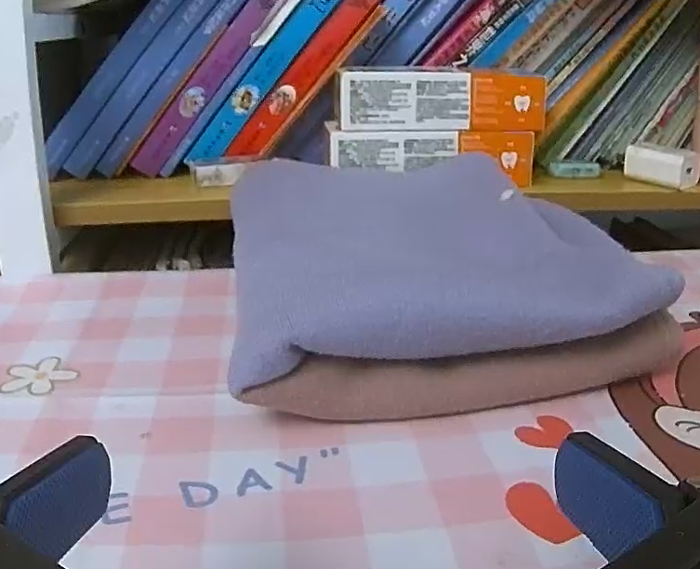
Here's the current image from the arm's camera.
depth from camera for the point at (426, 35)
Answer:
about 19.6 inches
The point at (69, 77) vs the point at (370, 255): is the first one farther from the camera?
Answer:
yes
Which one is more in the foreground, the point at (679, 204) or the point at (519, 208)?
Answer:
the point at (519, 208)
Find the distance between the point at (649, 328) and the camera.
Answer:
about 11.4 inches
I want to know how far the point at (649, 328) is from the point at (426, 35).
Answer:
about 11.9 inches
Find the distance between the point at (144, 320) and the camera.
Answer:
about 14.6 inches
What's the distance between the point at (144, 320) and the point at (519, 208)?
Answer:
about 8.3 inches
